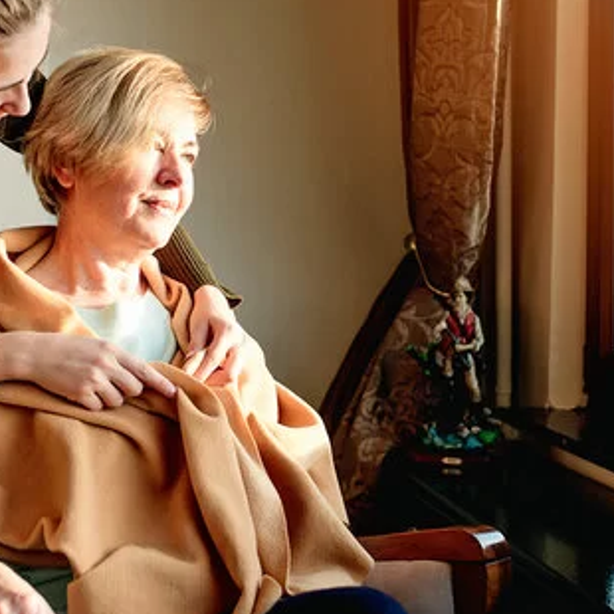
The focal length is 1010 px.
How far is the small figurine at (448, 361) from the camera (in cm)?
215.4
